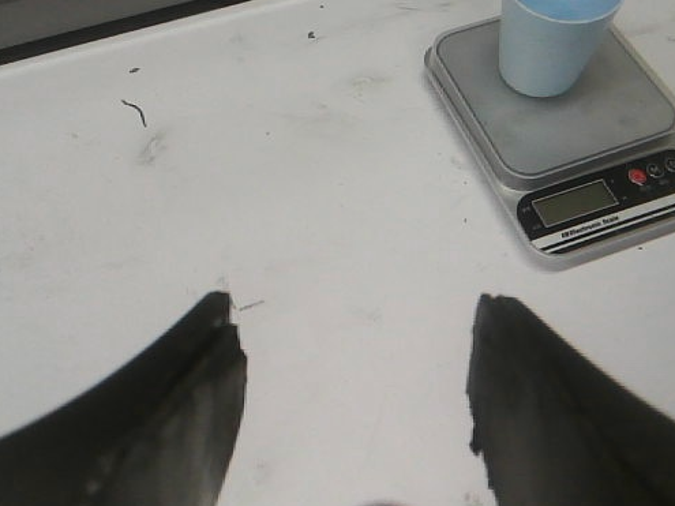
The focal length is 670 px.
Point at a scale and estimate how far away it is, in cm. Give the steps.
Pixel: (595, 171)
Endpoints: (487, 176), (655, 79)
Span in the image = sqrt((655 - 487)^2 + (176 - 79)^2) = 194 px
Actual span: about 14.4 cm
Depth = focal length * actual span / span in the image = 670 * 14.4 / 194 = 49.7 cm
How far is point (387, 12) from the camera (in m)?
0.581
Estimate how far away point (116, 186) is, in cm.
48.1
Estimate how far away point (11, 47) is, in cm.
55.4
